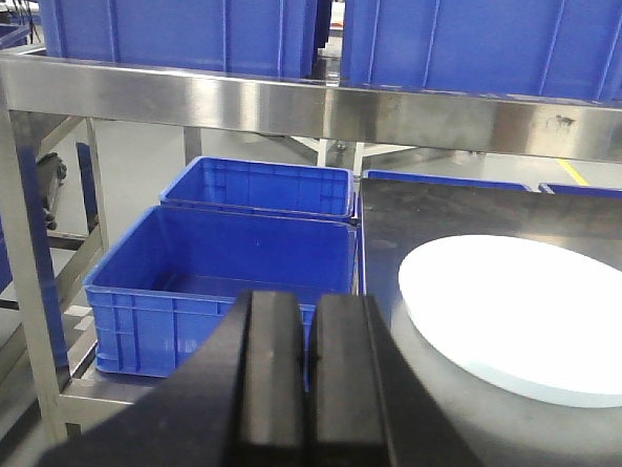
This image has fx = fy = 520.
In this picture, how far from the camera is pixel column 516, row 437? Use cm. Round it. Roughly 27 centimeters.
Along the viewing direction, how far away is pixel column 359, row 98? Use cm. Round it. 55 centimeters or so.
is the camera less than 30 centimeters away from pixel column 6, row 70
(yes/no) no
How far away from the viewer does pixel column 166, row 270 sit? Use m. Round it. About 1.15 meters.
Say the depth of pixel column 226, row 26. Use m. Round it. About 0.56 meters.
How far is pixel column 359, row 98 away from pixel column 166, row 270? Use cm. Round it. I get 74 centimeters.
